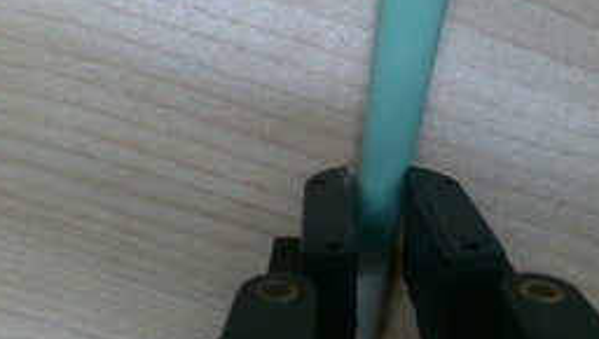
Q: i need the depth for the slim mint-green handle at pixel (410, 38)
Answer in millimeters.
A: about 84mm
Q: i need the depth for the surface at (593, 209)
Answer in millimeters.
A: about 108mm
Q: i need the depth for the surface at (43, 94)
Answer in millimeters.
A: about 114mm
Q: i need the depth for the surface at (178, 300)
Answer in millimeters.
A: about 117mm
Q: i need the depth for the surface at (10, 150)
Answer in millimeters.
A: about 116mm
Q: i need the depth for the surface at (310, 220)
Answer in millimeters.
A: about 78mm
